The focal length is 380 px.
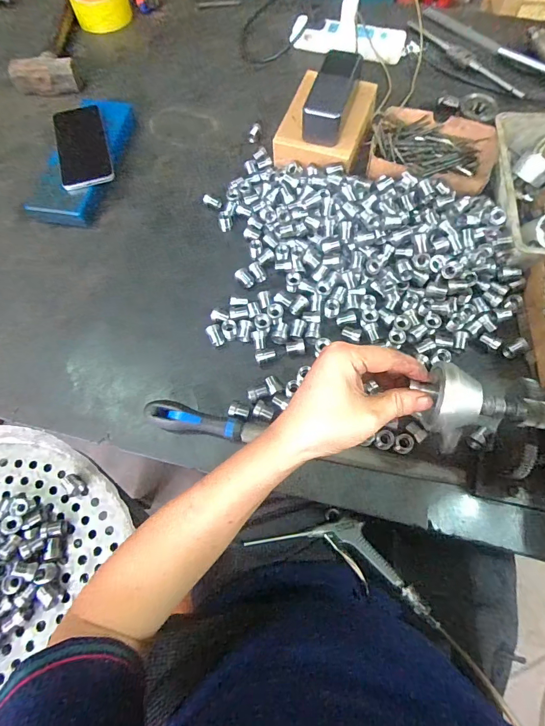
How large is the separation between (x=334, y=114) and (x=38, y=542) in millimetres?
648

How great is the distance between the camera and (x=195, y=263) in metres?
0.55

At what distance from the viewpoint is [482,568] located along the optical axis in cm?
50.3

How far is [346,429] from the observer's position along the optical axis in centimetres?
26.3

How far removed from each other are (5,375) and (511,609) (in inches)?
28.02

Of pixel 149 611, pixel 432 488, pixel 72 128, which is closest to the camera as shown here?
pixel 149 611

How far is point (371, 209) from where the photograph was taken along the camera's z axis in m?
0.50

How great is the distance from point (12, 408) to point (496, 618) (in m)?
0.66

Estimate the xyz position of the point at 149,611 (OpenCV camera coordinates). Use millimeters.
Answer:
(-86, 173, 266)

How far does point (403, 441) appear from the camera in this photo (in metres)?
0.42

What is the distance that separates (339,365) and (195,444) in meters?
0.25

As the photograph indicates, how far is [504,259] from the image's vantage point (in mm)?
507

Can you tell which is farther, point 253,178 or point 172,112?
point 172,112

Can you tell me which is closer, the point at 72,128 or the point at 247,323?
the point at 247,323

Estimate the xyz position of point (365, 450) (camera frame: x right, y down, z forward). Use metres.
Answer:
(0.105, 0.099, 0.432)

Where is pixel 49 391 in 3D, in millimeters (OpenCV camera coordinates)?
(-281, 36, 483)

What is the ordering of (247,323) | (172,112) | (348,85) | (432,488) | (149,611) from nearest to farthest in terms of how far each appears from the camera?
(149,611)
(432,488)
(247,323)
(348,85)
(172,112)

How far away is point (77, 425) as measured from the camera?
1.505 feet

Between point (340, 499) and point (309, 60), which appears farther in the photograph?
point (309, 60)

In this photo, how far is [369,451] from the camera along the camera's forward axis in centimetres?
43.2

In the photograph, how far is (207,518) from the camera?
0.28 meters

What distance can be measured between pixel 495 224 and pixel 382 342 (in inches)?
9.28

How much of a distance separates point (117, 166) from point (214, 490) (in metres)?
0.56
